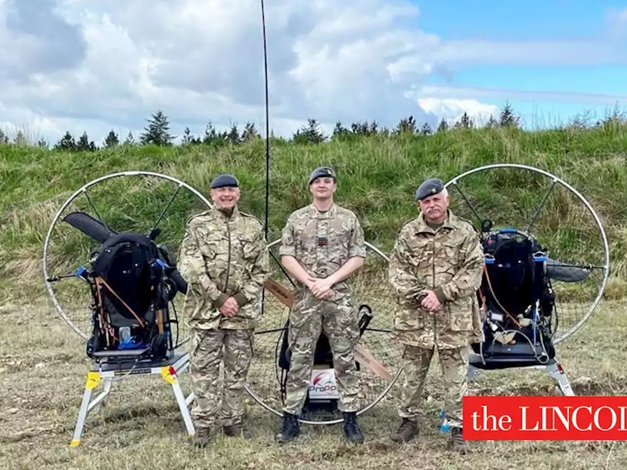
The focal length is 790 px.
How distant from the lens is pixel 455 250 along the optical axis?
502 centimetres

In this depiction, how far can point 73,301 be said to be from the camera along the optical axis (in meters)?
10.7

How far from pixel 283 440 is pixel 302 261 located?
122 cm

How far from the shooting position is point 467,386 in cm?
566

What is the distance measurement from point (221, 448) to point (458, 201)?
8042 millimetres

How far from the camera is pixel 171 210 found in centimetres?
1301

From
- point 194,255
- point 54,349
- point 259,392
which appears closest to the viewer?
point 194,255

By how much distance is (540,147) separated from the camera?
14667mm

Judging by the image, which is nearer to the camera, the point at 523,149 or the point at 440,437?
the point at 440,437

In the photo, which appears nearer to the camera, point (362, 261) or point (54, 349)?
point (362, 261)

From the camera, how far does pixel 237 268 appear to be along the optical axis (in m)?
5.19

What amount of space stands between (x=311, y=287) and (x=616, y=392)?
2.84 m

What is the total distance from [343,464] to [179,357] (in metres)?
1.41

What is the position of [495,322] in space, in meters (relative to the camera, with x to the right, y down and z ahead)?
(1.24, 0.60, 5.39)

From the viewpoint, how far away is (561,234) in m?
11.9

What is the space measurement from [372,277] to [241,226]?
5.34 meters

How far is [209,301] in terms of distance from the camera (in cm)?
515

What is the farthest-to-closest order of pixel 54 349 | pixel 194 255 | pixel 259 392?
pixel 54 349 > pixel 259 392 > pixel 194 255

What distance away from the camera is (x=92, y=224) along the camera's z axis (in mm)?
5615

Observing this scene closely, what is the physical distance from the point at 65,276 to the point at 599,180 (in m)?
10.2

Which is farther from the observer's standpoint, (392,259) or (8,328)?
(8,328)

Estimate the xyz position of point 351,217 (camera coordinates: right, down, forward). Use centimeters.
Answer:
(25, -11, 529)

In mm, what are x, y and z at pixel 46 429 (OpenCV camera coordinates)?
(-1935, 1413, 5701)
